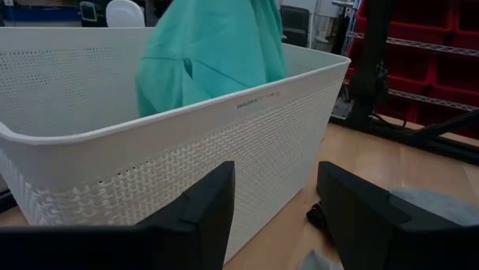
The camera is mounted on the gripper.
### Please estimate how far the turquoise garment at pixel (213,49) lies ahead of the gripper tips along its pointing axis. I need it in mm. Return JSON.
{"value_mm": 163}

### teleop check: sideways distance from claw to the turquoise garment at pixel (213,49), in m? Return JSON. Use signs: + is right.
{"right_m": -0.05}

